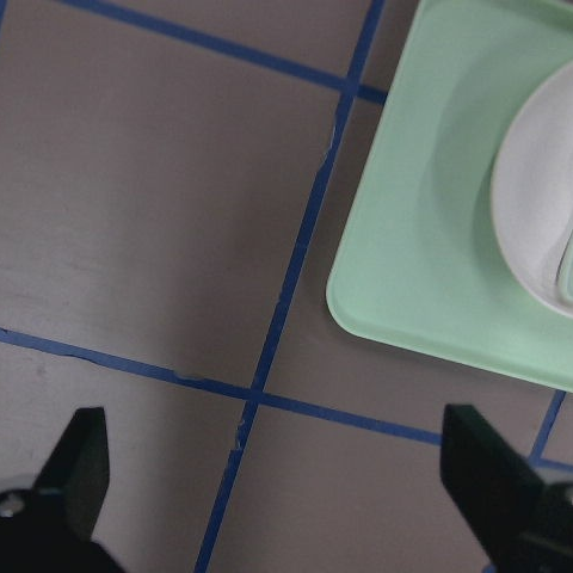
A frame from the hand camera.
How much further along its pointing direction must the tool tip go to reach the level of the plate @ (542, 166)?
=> 268mm
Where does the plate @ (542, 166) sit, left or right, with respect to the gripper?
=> Right
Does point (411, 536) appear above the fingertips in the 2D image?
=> No
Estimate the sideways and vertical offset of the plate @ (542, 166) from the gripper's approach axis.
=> Right: 206mm, up: 72mm
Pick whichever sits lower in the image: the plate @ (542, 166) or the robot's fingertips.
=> The robot's fingertips
